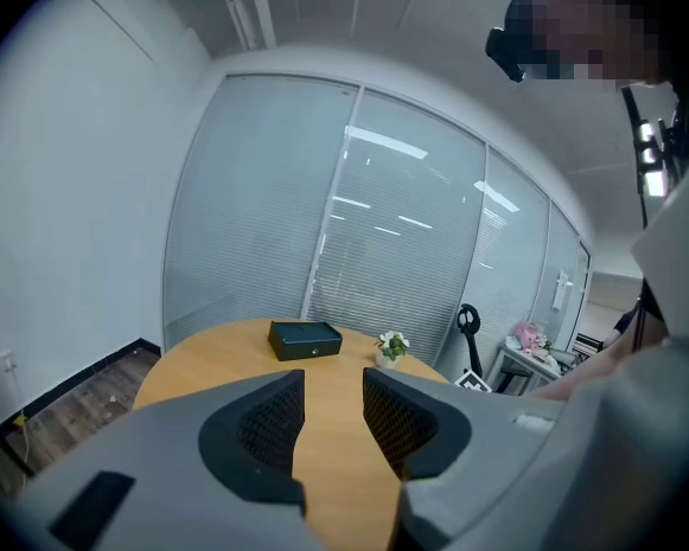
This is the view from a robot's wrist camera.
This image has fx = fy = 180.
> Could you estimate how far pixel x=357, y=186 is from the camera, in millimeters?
1071 mm.
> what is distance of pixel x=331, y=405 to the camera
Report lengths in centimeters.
41.1 cm.
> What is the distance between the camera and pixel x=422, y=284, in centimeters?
119.8 cm.
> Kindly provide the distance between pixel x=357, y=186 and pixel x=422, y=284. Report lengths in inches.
31.1 in.
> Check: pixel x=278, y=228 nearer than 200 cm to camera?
Yes.
